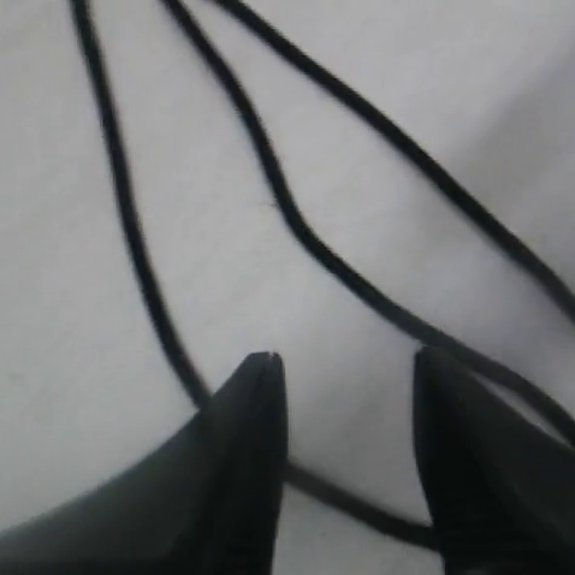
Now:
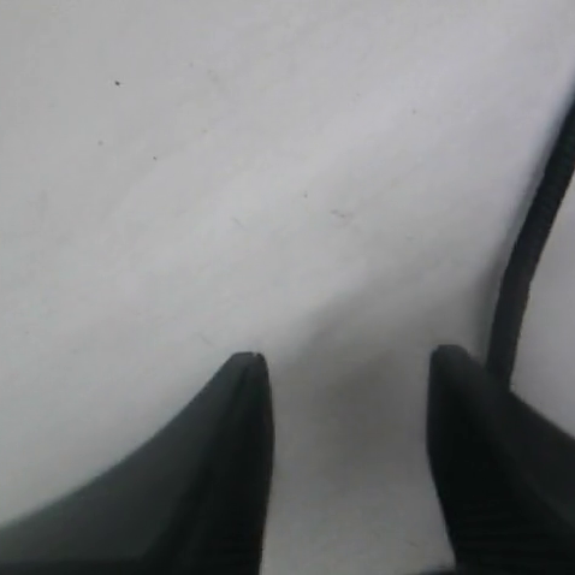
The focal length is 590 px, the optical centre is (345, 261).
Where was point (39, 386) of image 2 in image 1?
out of view
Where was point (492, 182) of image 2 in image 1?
[106, 334]
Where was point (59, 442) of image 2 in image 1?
out of view
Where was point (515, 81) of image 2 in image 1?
[112, 268]
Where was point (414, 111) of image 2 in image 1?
[48, 297]
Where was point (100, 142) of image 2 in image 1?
out of view
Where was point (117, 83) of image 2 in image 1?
out of view
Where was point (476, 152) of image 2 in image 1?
[93, 316]
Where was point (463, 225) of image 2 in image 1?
[90, 367]
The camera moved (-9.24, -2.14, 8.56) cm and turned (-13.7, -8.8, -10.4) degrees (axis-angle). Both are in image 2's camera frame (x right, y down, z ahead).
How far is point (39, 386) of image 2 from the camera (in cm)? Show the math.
Match in image 1: out of view, so can't triangulate
Depth by eye ≈ 17.3 cm
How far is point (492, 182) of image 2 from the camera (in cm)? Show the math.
Match in image 1: (106, 334)
Lens distortion: small
Corrected for the turn = (106, 334) rotated by (13.7, 8.8, 10.4) degrees = (208, 158)
Disparity in x = 208 - 492 = -284 px
Pixels from centre = 208 - 345 = -137 px
Depth = (focal length · move right - pixels from centre · move ahead) / disparity = (590 · (-9.24) - (-137) · 8.56) / (-284) = (-5451.6 - (-1172.72)) / (-284) = -4278.88 / (-284) = 15.1 cm
